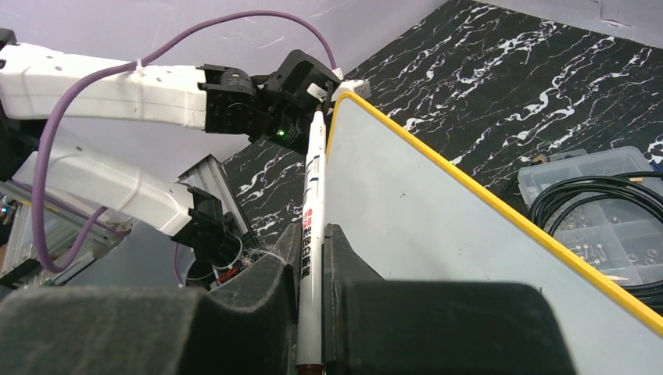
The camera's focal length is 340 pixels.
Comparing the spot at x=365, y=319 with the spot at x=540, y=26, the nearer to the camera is the spot at x=365, y=319.
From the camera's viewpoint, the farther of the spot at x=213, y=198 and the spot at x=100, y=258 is the spot at x=100, y=258.
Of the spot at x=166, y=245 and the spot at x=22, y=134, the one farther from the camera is the spot at x=166, y=245.
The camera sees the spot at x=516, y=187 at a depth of 19.1 inches.
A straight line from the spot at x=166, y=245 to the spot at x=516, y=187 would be 25.8 inches long.
